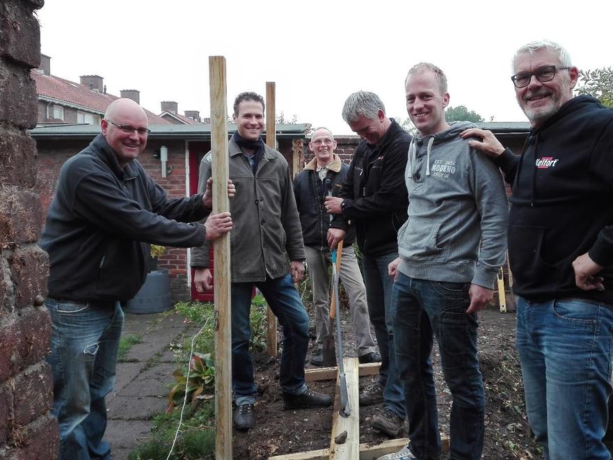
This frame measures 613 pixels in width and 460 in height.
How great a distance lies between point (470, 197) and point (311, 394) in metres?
2.21

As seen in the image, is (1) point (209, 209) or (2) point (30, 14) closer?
(2) point (30, 14)

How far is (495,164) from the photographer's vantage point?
254 cm

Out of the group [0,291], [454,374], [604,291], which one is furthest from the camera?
[454,374]

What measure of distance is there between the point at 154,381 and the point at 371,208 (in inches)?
131

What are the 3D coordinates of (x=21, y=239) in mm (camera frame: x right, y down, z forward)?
(-814, 27, 1553)

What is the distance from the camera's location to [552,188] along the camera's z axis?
1971mm

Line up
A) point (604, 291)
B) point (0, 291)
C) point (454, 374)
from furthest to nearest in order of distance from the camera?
point (454, 374)
point (604, 291)
point (0, 291)

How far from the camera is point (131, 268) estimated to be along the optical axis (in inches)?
120

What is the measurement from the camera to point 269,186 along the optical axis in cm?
386

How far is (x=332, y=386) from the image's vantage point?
4515 mm

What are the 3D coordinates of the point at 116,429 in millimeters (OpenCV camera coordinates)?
(-1528, 1607, 4374)

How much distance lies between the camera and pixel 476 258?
2614mm

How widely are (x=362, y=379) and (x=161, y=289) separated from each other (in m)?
5.27

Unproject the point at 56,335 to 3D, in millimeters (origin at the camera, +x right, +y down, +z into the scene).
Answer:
(-1311, 554, 2853)

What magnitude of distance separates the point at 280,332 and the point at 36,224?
5.39 metres

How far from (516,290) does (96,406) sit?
2.54 metres

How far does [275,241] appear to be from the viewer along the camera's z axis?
12.6ft

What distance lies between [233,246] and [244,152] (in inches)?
26.4

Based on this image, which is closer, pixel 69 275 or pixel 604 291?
pixel 604 291

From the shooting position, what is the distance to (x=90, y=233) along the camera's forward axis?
289 cm

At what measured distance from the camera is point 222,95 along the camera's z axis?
2.91 metres

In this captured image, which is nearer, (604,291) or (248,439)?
(604,291)
